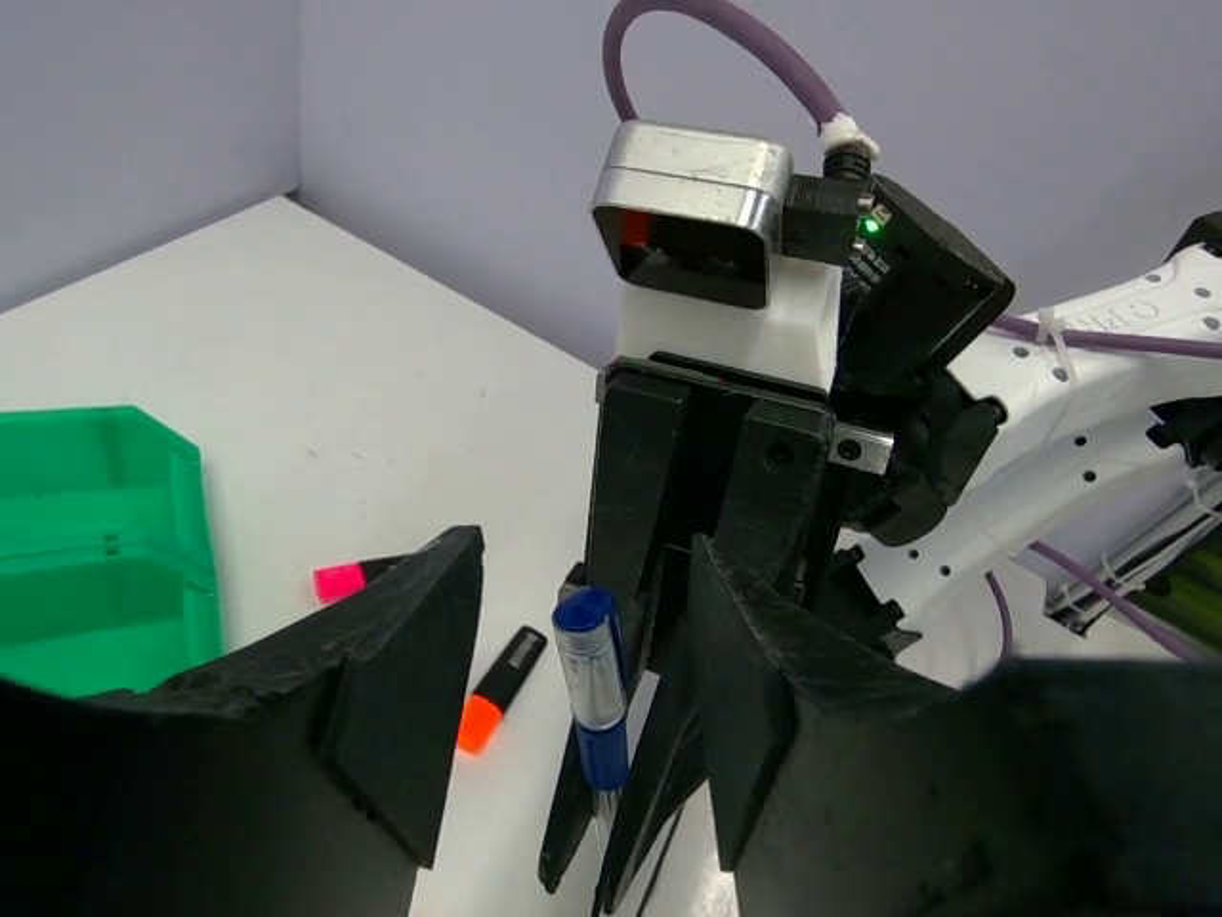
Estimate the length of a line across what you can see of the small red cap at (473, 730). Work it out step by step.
Real size ≈ 3.4 cm
Opposite edges: (464, 750), (488, 702)
Size in the image = √((488 - 464)² + (750 - 702)²) = 54 px
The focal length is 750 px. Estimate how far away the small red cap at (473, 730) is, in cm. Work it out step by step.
Depth = focal length × real size / size in the image = 750 × 3.4 / 54 = 47.2 cm
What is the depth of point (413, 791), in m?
0.102
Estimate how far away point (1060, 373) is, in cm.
33.6
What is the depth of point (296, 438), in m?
0.645
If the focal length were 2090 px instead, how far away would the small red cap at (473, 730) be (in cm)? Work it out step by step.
Depth = focal length × real size / size in the image = 2090 × 3.4 / 54 = 131.6 cm
